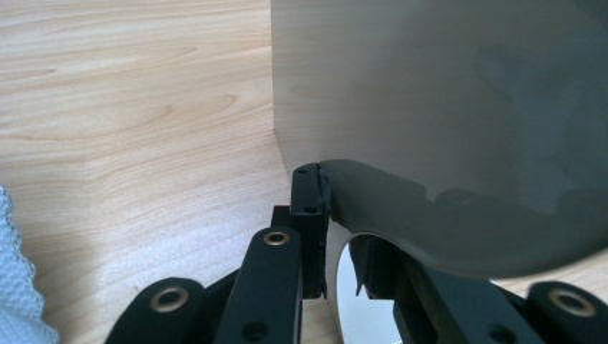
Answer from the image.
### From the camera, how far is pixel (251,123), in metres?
around 0.204 m

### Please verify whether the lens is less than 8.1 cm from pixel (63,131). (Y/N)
N

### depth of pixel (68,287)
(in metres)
around 0.140 m

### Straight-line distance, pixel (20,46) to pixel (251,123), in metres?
around 0.186 m

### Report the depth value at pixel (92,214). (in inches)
around 6.3 in

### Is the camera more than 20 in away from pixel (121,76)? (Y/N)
N

